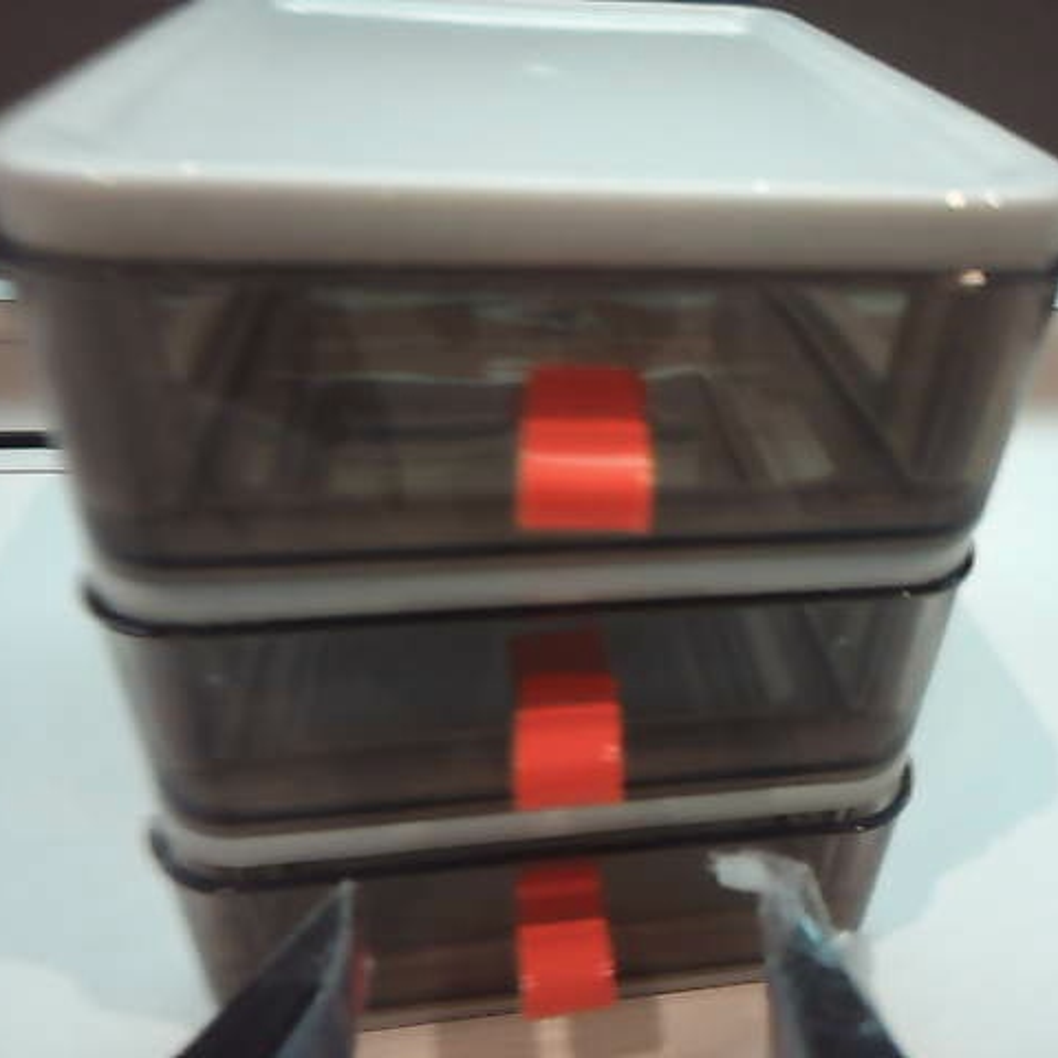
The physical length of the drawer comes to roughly 12.4 cm.
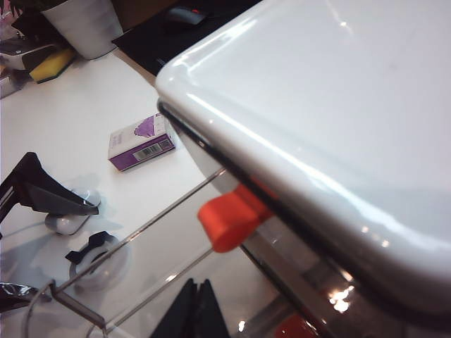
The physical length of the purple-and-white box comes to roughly 7.5 cm.
